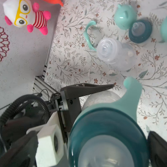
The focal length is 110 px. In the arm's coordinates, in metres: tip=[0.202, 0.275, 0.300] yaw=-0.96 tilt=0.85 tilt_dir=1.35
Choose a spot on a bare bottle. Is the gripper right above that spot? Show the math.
Bare bottle: pixel (115, 53)
Spot straight below the gripper: (93, 138)
Error right in the image: about -0.051 m (measured in the arm's xy plane; from this camera angle, the point appears right of the landing spot)
Error up in the image: about 0.114 m
Image right, in the arm's axes = (cos(yaw), sin(yaw)) = (cos(-0.96), sin(-0.96)) = (0.574, -0.819)
Image up, in the arm's axes = (-sin(yaw), cos(yaw)) = (0.819, 0.574)
Move = error right * image right + error up * image up = -0.051 * (0.574, -0.819) + 0.114 * (0.819, 0.574) = (0.064, 0.107) m
Goal = tip + move = (0.202, 0.275) + (0.064, 0.107) = (0.266, 0.382) m
Length of the move = sqrt(0.064^2 + 0.107^2) = 0.125 m
Lined up (within 0.02 m)? 0.125 >= 0.02, so no
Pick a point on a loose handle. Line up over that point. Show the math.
Loose handle: pixel (86, 36)
Spot straight below the gripper: (93, 138)
Error right in the image: about -0.193 m
Error up in the image: about 0.213 m
Image right, in the arm's axes = (cos(yaw), sin(yaw)) = (cos(-0.96), sin(-0.96)) = (0.574, -0.819)
Image up, in the arm's axes = (-sin(yaw), cos(yaw)) = (0.819, 0.574)
Move = error right * image right + error up * image up = -0.193 * (0.574, -0.819) + 0.213 * (0.819, 0.574) = (0.064, 0.280) m
Goal = tip + move = (0.202, 0.275) + (0.064, 0.280) = (0.266, 0.555) m
Length of the move = sqrt(0.064^2 + 0.280^2) = 0.287 m
Lined up already (within 0.02 m)? 0.287 >= 0.02, so no
